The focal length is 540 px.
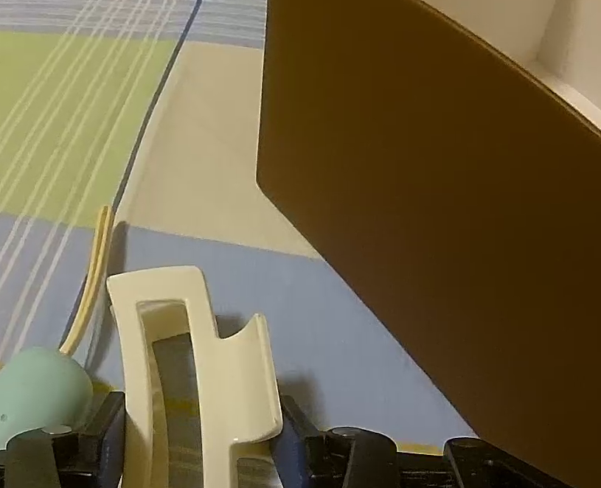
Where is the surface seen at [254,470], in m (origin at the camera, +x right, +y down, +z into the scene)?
(-0.013, 0.069, 0.159)

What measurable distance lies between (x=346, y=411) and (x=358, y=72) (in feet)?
0.360

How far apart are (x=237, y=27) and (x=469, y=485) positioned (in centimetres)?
30.5

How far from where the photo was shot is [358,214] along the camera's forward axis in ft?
0.611

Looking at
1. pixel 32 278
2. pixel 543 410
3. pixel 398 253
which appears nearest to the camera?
pixel 543 410

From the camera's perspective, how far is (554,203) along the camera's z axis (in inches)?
4.61

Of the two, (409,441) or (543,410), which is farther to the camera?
(409,441)

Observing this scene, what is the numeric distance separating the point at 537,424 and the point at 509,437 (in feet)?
0.059

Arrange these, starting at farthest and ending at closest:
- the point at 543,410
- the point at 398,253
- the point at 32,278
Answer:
1. the point at 32,278
2. the point at 398,253
3. the point at 543,410

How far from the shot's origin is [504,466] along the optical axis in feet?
0.269

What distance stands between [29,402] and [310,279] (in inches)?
4.49

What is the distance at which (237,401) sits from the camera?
0.424 ft

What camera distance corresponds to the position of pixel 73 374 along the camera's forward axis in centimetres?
15.3

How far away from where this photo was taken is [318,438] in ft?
0.340

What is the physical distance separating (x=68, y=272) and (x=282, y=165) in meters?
0.093

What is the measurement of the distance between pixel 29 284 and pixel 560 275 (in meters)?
0.184

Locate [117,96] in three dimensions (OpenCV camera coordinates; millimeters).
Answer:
(-93, -78, 271)

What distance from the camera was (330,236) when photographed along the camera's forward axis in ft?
0.680

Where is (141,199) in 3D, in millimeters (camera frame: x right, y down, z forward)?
(-68, -20, 229)

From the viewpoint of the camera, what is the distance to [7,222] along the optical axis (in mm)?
213

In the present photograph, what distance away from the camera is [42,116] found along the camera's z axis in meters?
0.255

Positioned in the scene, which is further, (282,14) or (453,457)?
(282,14)

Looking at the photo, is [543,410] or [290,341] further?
[290,341]
